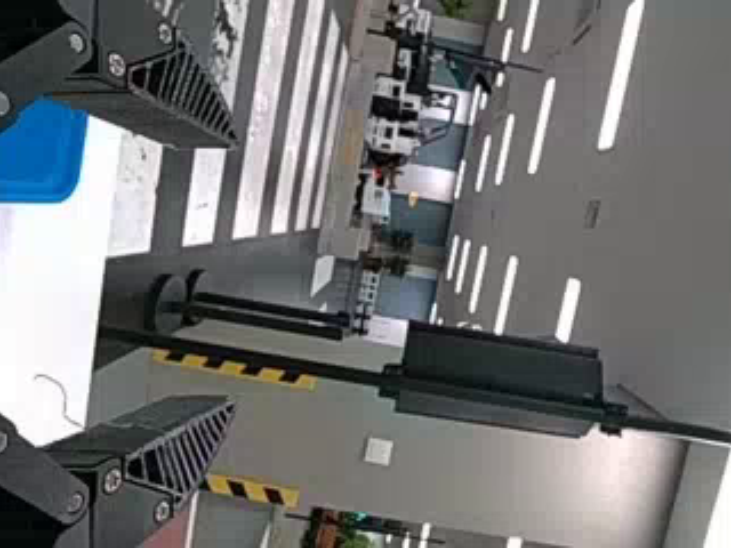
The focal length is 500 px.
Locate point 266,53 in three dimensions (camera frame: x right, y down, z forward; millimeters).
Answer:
(-613, -1378, 3134)

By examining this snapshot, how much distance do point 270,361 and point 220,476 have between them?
109.1 centimetres

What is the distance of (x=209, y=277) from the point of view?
2.858m

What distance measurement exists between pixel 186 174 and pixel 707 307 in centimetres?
263.1

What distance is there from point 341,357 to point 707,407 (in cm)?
179.0

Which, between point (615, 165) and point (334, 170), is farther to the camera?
point (334, 170)

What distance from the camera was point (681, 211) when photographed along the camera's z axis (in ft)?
8.840

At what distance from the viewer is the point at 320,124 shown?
16.818 ft

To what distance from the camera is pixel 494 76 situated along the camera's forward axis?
29.673 feet

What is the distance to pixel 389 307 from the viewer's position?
10825 millimetres

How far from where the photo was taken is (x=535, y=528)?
2.343 m

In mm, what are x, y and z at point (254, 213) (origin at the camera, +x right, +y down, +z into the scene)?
(-756, -419, 3495)

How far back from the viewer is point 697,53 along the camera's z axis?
2.788 metres

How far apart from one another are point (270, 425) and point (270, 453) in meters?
0.139

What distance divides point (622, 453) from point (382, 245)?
27.234 ft

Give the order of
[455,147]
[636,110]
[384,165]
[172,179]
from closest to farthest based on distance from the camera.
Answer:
[172,179]
[636,110]
[384,165]
[455,147]

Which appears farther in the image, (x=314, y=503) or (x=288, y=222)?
(x=288, y=222)

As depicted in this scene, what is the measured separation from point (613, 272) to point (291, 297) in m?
3.081

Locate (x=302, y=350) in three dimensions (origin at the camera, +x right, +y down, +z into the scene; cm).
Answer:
(-31.3, 39.0, 256.1)

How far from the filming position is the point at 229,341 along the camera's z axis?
2550 mm

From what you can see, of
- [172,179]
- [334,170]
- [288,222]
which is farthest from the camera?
[334,170]

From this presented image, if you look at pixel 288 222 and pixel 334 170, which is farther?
pixel 334 170

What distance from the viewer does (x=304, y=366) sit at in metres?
1.640
